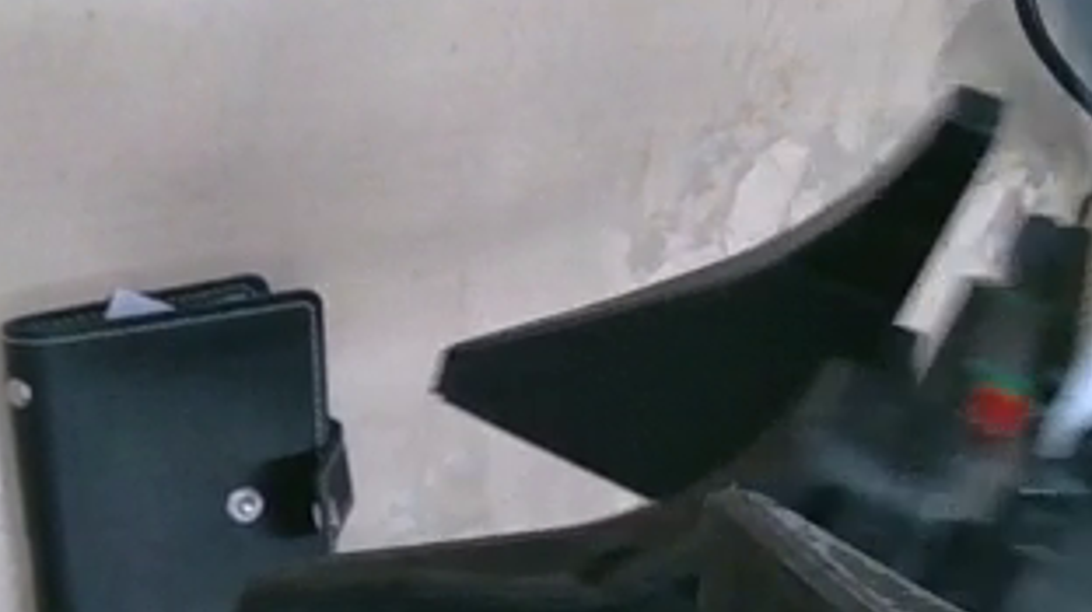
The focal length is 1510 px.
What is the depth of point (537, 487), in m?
0.448
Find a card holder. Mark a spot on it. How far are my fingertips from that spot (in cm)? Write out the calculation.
Where the fingertips would meet: pixel (243, 516), depth ≈ 14.8 cm
Card holder: pixel (183, 473), depth ≈ 37.1 cm
Forward = object depth - fingertip depth = 37.1 - 14.8 = 22.3 cm
Right of the fingertips ≈ -2.7 cm
Down from the fingertips ≈ 2.6 cm
Straight-line distance = sqrt(forward^2 + right^2 + down^2) = sqrt(22.3^2 + (-2.7)^2 + 2.6^2) = 22.6 cm
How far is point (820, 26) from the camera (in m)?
0.480
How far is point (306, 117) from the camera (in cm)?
39.2
